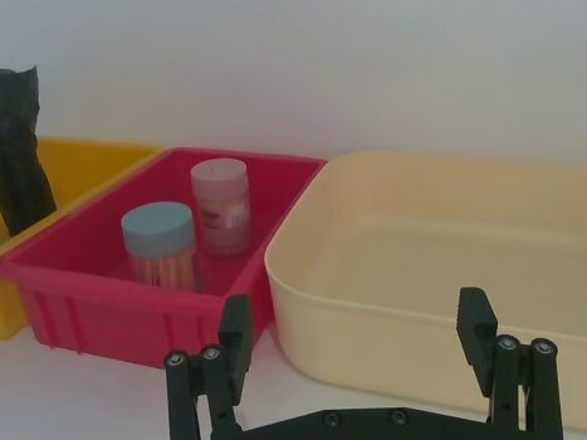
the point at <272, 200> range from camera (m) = 0.514
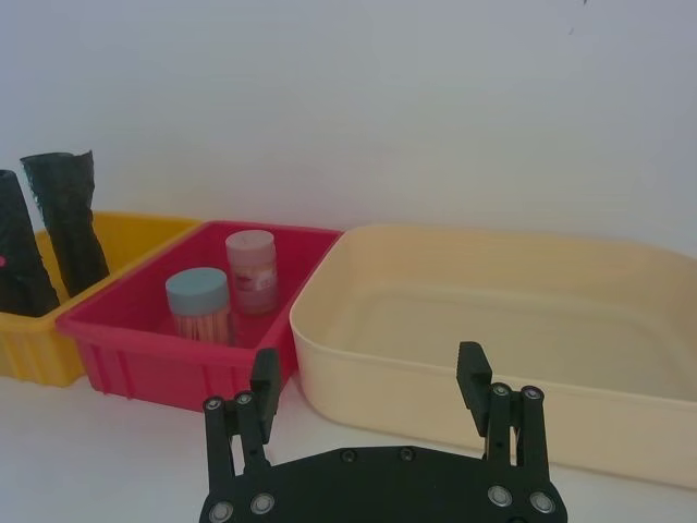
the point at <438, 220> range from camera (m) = 0.505
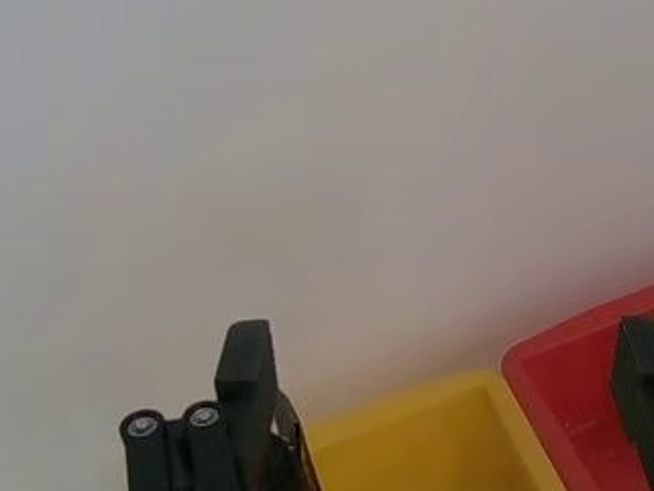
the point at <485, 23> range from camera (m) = 0.339
